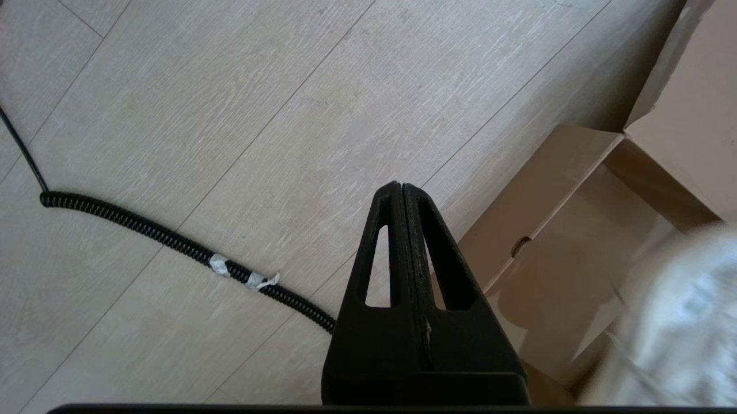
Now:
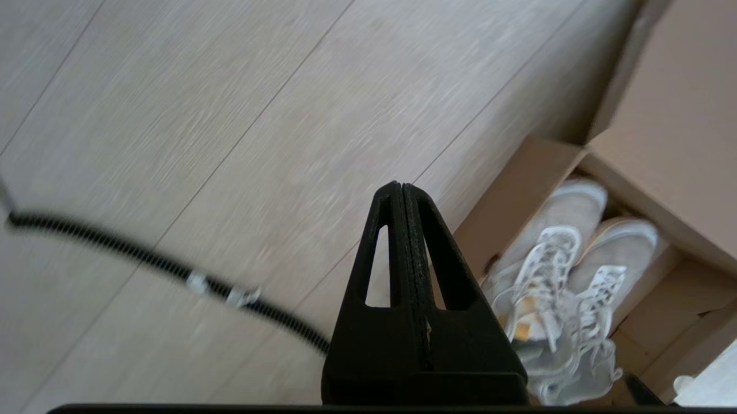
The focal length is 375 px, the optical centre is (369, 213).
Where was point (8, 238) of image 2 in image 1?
[40, 215]
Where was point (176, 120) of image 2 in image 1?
[205, 104]
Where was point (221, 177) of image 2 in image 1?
[246, 162]
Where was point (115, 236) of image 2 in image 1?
[141, 216]
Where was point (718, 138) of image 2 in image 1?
out of view
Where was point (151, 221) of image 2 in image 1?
[177, 203]
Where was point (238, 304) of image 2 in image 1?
[258, 287]
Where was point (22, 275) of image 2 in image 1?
[52, 251]
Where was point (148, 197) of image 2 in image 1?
[174, 179]
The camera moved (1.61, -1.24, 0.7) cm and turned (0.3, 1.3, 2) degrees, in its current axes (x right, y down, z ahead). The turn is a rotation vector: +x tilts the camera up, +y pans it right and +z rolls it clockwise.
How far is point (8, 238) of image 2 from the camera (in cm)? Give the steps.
Match in image 1: (40, 215)
Lens distortion: small
Without the rotation = (40, 215) rotated by (-0.3, -1.3, -2) degrees = (25, 229)
Parallax in x = 25 - 8 = 17 px
Pixels from centre = 25 - 369 = -344 px
Depth = (focal length × move right - pixels from centre × move ahead) / parallax = (375 × 1.61 - (-344) × 0.7) / 17 = (603.75 - (-240.8)) / 17 = 844.55 / 17 = 49.7 cm
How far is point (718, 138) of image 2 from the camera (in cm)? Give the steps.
Match in image 1: out of view, so can't triangulate
Depth by eye ≈ 39.1 cm
